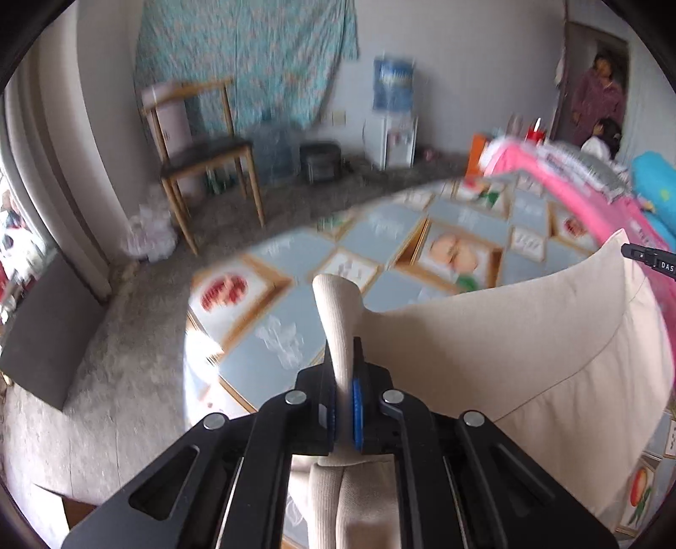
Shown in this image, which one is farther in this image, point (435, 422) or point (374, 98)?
point (374, 98)

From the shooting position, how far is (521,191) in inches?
14.77

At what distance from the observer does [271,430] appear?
0.061 metres

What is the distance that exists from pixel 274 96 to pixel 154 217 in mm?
885

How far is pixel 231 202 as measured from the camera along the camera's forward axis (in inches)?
48.21

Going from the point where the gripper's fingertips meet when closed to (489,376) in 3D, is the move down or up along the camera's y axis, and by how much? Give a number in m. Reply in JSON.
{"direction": "down", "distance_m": 0.031}

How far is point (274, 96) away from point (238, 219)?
738mm

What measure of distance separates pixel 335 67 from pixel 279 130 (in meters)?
0.504

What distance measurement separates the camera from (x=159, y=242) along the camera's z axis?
0.948 meters

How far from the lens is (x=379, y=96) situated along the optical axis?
1.160 meters

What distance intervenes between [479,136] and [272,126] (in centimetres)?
98.6

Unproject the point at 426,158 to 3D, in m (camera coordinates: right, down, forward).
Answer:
(0.589, -0.836, 1.511)

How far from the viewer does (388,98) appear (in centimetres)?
113.7

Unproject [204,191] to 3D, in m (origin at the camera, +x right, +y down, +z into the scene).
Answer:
(-0.739, -0.514, 1.238)

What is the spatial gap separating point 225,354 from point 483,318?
0.224 metres

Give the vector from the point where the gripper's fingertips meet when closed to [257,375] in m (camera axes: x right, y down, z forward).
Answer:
(-0.068, 0.042, 0.070)

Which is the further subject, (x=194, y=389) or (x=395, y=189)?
(x=395, y=189)

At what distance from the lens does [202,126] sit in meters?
1.078

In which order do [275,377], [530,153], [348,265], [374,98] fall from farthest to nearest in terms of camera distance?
1. [374,98]
2. [530,153]
3. [348,265]
4. [275,377]

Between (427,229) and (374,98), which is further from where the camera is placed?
(374,98)

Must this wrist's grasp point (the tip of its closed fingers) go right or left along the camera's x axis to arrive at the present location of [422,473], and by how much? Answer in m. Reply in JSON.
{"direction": "right", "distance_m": 0.019}

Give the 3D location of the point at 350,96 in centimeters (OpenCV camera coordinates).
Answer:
(7.1, -108.7, 122.0)

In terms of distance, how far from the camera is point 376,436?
0.212 feet

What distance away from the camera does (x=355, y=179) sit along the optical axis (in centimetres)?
132.4

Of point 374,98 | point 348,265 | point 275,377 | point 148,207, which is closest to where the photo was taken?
point 275,377

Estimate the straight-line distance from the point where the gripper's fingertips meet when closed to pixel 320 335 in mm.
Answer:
98

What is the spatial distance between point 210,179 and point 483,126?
1911mm
